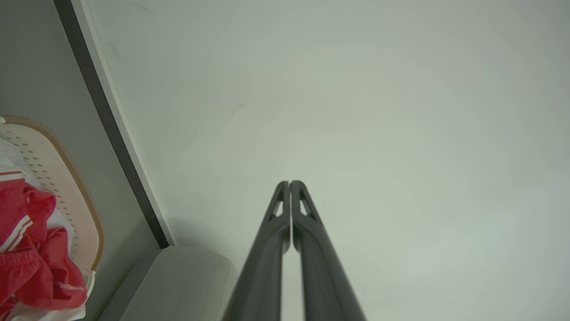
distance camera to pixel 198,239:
805 mm.
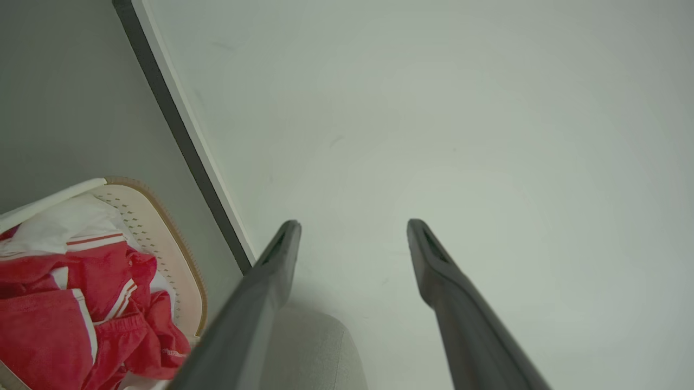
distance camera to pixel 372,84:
503 mm.
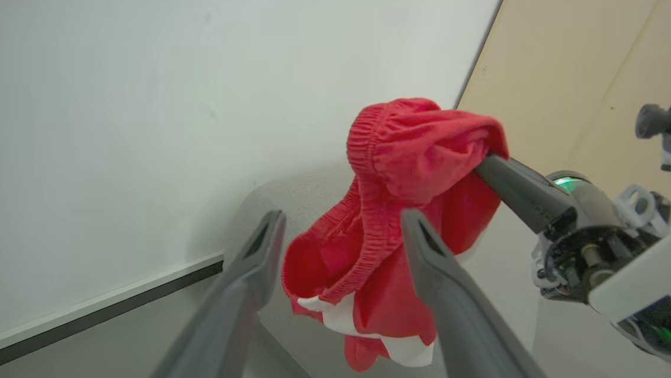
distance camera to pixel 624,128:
935 mm.
